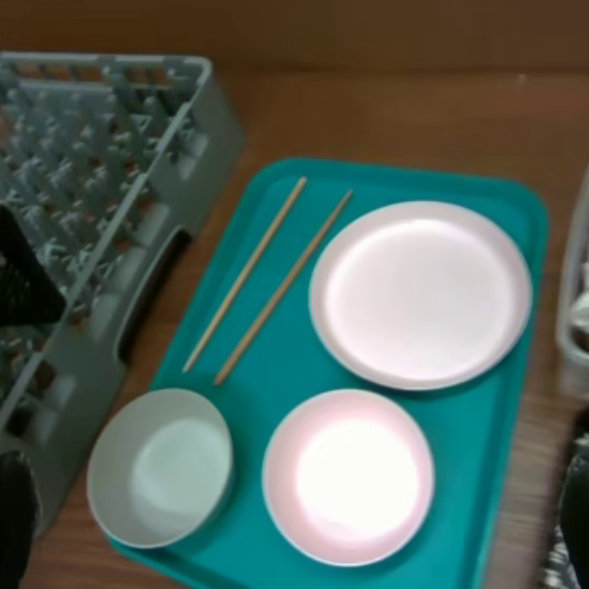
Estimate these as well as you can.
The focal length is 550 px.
Which of the white plate near x=420, y=290 and the dish near x=347, y=459 is closer to the fingertips? Answer in JSON.
=> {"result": "dish"}
